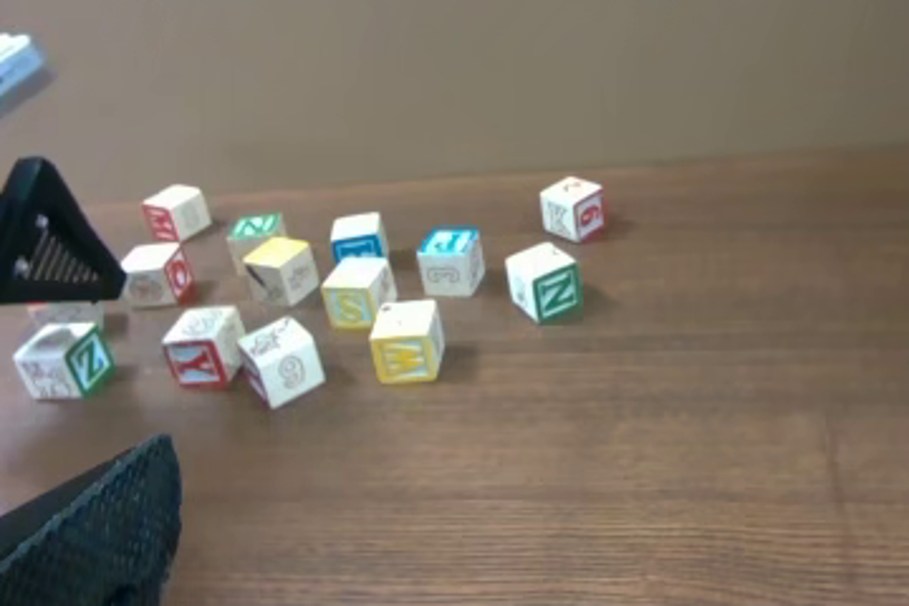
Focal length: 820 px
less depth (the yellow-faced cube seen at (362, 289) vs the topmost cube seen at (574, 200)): The yellow-faced cube
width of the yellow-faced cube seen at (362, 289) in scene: 4 cm
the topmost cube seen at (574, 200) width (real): 4 cm
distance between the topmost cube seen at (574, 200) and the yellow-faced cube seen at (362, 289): 15 cm
